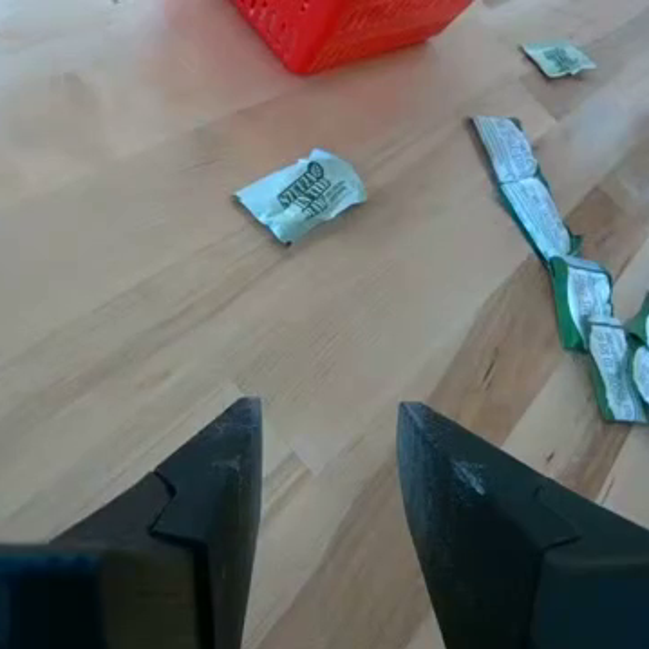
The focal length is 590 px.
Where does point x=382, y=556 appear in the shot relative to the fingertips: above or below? below
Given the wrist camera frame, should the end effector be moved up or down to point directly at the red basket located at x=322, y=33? up
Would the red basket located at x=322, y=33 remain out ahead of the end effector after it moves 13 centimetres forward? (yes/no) yes
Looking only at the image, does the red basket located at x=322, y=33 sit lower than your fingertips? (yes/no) no
